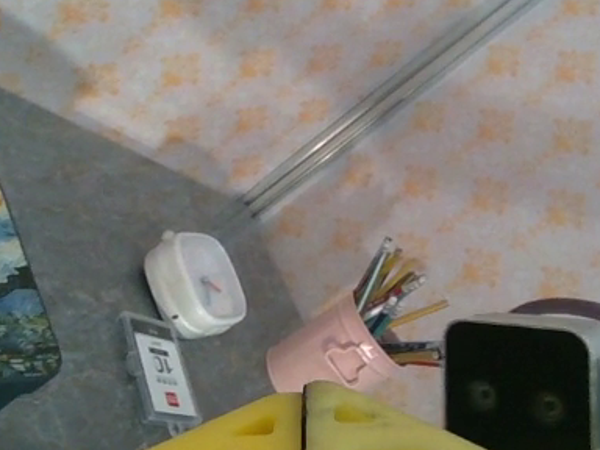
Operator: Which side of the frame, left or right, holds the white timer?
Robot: left
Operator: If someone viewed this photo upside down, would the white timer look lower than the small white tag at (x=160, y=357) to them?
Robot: yes
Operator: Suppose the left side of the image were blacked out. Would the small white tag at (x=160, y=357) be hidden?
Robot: yes
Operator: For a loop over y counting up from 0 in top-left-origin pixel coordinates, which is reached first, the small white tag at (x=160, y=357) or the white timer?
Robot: the white timer
